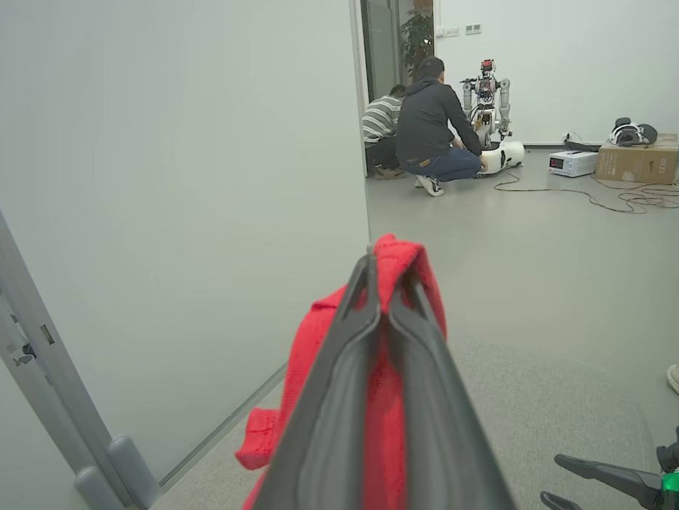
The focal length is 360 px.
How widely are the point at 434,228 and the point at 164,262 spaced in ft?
5.771

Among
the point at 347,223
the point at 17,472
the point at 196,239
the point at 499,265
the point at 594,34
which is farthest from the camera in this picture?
the point at 594,34

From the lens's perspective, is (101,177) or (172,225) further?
(172,225)

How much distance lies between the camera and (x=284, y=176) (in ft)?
3.136

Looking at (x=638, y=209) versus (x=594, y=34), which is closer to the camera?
(x=638, y=209)

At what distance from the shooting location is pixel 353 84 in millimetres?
1142

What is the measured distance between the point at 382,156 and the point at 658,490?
10.303ft

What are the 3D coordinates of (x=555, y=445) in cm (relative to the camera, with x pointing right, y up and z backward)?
(26.9, -23.9, -42.3)

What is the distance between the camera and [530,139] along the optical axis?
133.64 inches

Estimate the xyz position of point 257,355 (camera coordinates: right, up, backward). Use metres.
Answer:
(-0.213, -0.262, -0.965)

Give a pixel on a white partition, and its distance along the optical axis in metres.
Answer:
[158,176], 0.688 metres

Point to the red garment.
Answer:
(409, 264)

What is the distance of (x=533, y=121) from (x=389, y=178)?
1543 millimetres

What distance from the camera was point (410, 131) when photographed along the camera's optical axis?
97.97 inches

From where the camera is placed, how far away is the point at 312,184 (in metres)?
1.055

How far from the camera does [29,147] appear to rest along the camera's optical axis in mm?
526

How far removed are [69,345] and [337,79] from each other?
0.933 metres

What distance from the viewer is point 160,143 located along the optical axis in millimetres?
681

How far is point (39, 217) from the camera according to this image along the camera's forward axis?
549 mm
